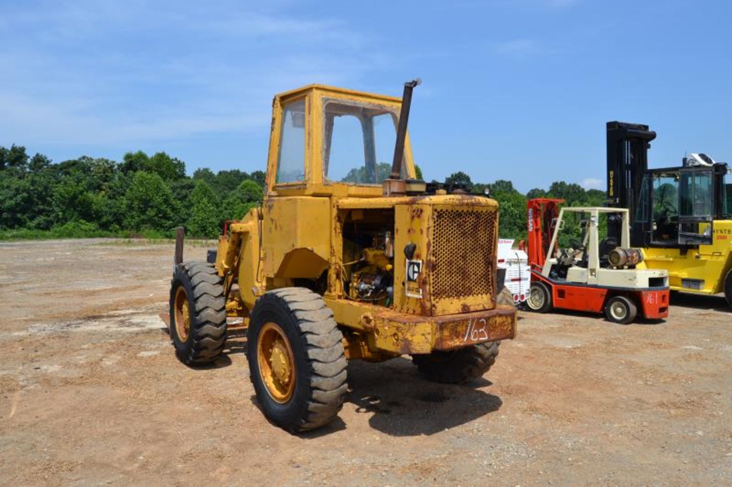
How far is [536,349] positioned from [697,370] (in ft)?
6.53

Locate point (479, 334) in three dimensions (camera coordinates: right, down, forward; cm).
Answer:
(91, 72, 491)

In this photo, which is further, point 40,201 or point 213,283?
point 40,201

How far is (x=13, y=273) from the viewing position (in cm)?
1834

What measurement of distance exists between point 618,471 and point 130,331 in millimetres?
7481

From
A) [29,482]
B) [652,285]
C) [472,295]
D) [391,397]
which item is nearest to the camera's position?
[29,482]

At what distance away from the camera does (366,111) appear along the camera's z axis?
6.30 metres

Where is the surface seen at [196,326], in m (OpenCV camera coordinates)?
(-1.91, 0.94, 6.96)

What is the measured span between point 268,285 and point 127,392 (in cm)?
184

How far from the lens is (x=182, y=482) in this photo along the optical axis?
4.30 meters

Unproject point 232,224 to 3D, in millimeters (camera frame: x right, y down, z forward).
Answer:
(-1575, -225, 7273)

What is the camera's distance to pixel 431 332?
4.65 m

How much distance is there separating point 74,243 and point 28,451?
32.3m

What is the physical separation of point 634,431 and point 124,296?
38.0 ft

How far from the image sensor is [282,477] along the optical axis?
4.35 meters

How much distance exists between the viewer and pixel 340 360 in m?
4.89

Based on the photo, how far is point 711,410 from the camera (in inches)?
236

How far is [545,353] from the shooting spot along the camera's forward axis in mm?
8359

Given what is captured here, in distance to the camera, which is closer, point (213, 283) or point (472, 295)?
point (472, 295)

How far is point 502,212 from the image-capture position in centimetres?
3059

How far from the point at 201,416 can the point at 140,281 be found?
12.2 m

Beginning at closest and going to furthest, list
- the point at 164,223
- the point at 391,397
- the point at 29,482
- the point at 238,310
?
the point at 29,482, the point at 391,397, the point at 238,310, the point at 164,223
